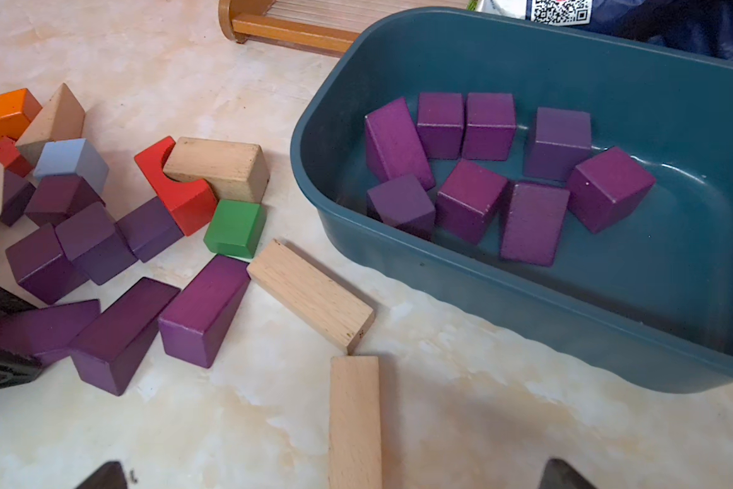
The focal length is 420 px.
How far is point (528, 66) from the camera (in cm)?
26.5
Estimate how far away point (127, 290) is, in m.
0.262
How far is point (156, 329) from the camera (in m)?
0.248
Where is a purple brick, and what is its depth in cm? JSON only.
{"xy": [108, 348], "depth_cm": 22.5}
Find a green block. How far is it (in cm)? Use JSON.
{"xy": [234, 230], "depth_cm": 26.4}
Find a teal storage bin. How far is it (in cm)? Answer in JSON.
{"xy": [731, 285], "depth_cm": 22.2}
